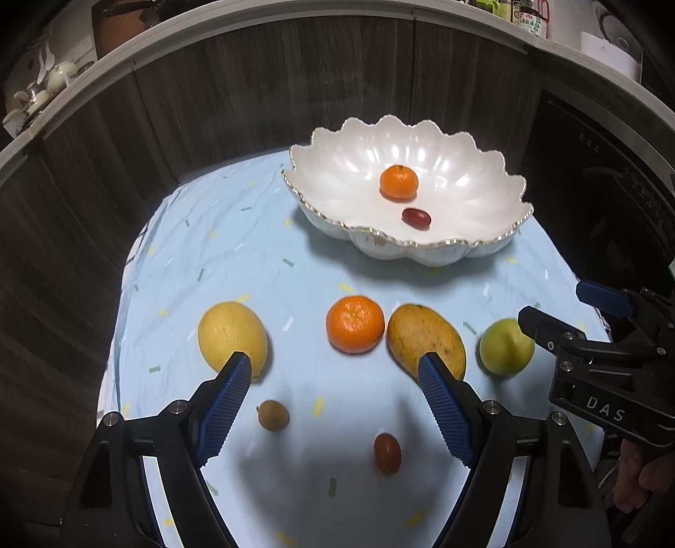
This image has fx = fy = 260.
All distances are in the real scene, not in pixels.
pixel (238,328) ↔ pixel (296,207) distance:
19.4 cm
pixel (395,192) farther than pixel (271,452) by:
12.9 cm
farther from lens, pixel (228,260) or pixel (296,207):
pixel (296,207)
